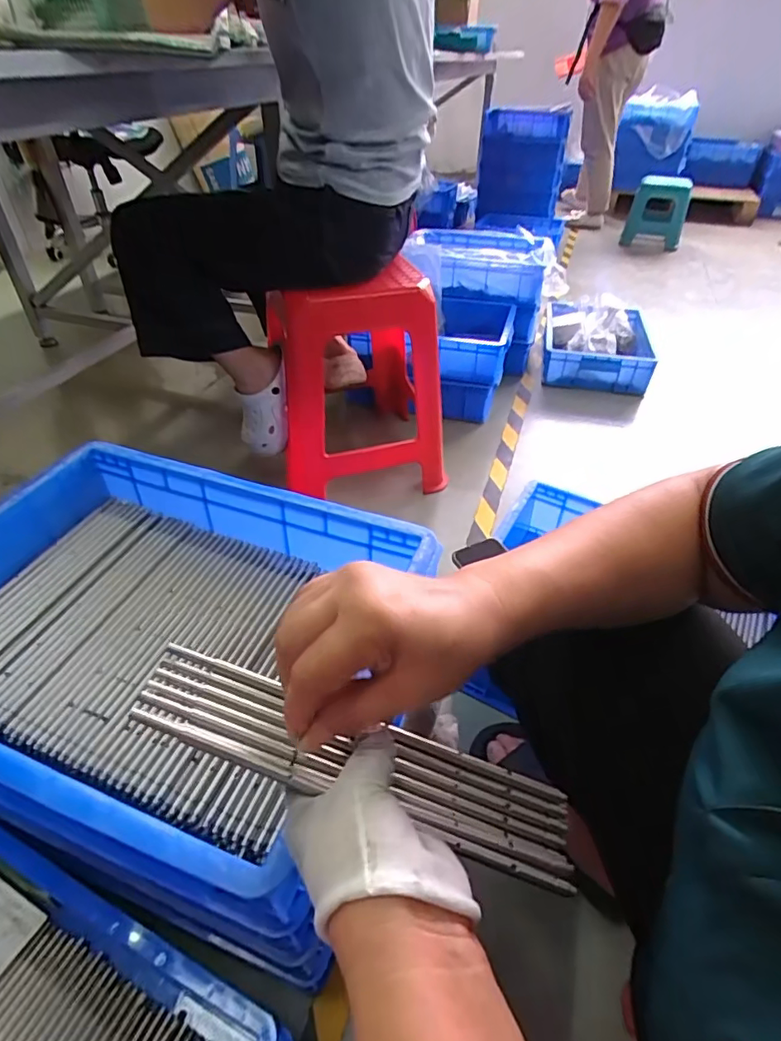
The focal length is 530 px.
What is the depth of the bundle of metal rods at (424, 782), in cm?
29.9
